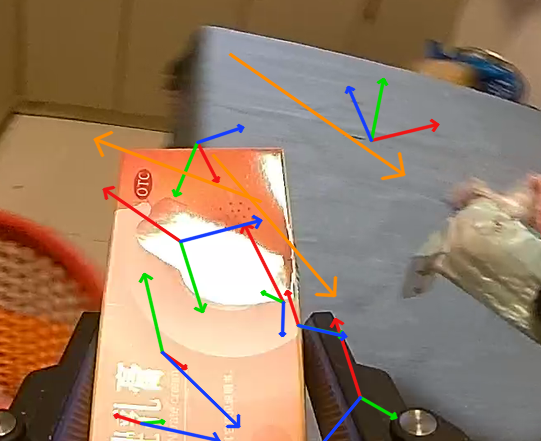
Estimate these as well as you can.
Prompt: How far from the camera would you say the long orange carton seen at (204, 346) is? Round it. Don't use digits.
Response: Eleven centimetres

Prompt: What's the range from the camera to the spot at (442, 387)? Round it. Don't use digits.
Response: Twenty-seven centimetres

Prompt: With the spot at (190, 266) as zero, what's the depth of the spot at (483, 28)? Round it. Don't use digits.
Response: One hundred twenty-eight centimetres

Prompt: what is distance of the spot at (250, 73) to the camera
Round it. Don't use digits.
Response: Fifty-four centimetres

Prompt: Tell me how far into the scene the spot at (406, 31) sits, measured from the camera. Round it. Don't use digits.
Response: One hundred fifty-seven centimetres

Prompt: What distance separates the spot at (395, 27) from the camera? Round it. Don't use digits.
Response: One hundred fifty-five centimetres

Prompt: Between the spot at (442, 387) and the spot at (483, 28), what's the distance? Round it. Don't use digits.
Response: One hundred forty-four centimetres

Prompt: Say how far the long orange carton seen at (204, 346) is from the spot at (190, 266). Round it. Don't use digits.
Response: Two centimetres

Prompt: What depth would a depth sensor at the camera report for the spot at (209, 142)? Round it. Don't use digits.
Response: Forty-one centimetres

